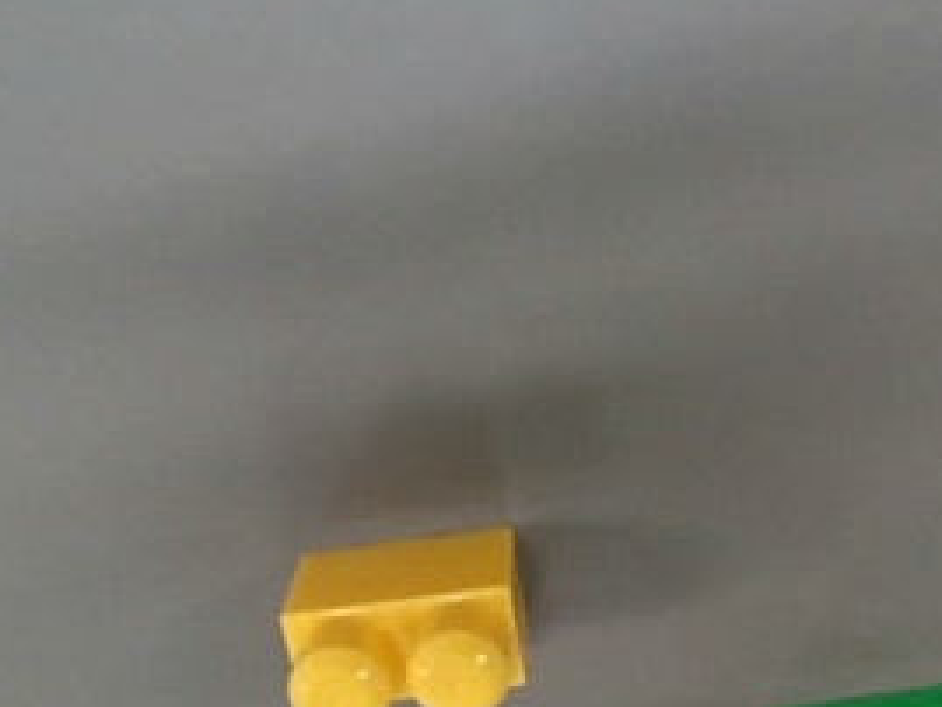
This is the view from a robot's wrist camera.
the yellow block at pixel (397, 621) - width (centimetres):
6
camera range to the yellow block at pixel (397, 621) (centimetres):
36
